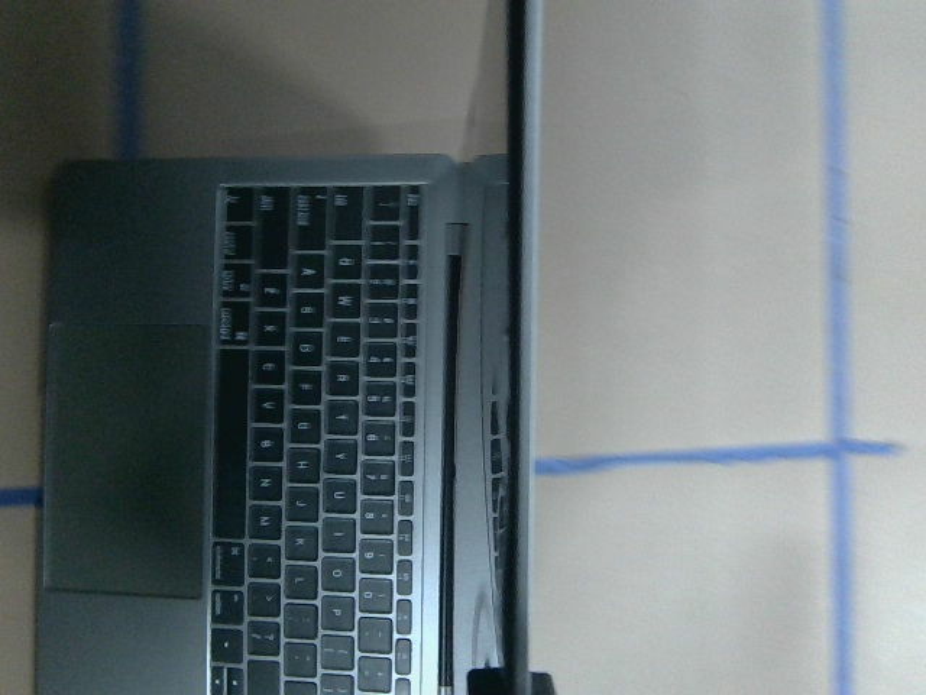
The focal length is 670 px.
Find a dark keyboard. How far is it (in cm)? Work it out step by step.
Pixel: (320, 283)
Endpoints: (216, 439), (418, 440)
Size in the image = sqrt((418 - 216)**2 + (440 - 439)**2) = 202 px
Real size ~ 10.3 cm
Distance = focal length * real size / size in the image = 670 * 10.3 / 202 = 34.2 cm
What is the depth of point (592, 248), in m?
0.376
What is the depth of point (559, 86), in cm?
37.5
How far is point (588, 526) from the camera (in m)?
0.374
